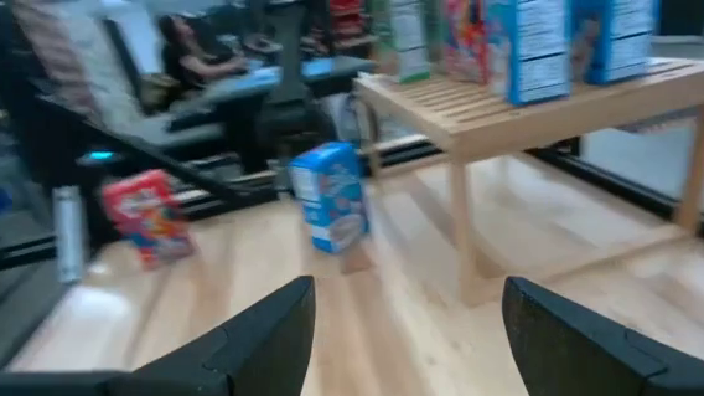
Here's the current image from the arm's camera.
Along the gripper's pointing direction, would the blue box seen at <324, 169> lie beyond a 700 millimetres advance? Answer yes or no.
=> no
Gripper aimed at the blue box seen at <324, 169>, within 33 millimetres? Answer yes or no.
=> no
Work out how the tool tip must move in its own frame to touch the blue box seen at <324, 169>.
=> 67 millimetres left, 45 millimetres down, 366 millimetres forward
